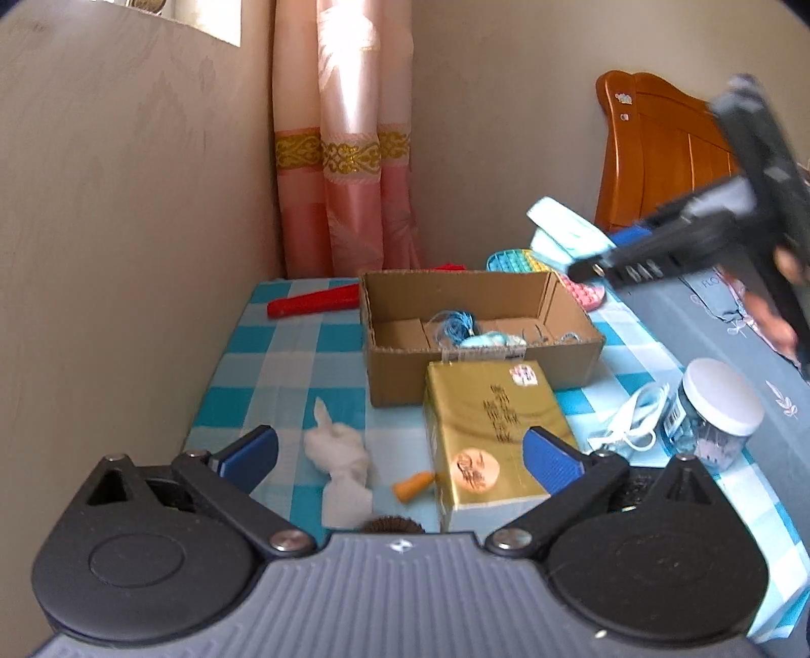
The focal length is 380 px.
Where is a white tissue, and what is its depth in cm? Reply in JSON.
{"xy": [333, 446], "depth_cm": 25.9}
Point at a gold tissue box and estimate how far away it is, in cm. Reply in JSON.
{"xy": [482, 407], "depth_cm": 25.4}
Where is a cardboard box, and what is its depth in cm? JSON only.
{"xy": [400, 302], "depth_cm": 42.4}
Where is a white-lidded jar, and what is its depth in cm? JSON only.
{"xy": [710, 419], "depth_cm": 23.4}
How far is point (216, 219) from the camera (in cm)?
37.1
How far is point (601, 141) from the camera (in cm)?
101.7
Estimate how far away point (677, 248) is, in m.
0.145
